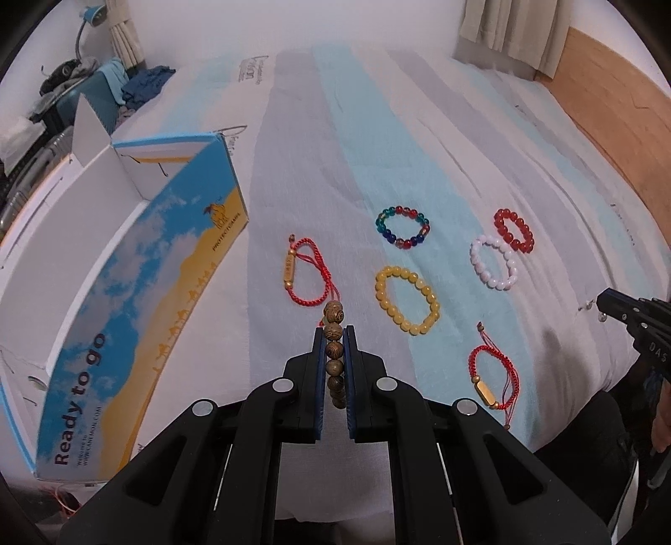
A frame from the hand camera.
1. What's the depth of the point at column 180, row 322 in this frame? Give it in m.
0.217 m.
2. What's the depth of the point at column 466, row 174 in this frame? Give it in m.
0.370 m.
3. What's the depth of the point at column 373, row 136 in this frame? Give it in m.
0.423 m.
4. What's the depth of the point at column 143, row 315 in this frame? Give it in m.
0.165 m.
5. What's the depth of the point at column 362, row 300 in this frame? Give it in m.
0.248 m.
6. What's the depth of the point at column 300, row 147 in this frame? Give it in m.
0.394 m.
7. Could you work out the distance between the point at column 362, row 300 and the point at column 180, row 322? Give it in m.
0.181 m.
